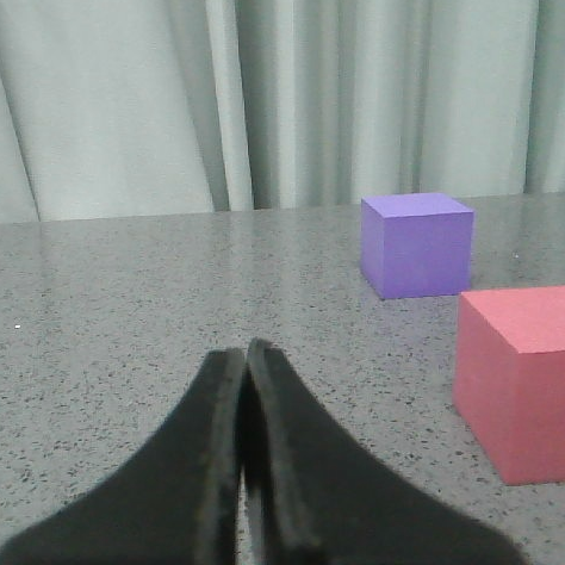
Would the purple cube at <417, 243> make it through a 20 cm-wide passage? Write 1 for yes and 0 for no.
1
Of the pink-red cube at <546, 379> and the purple cube at <417, 243>, which one is farther from the camera?
the purple cube
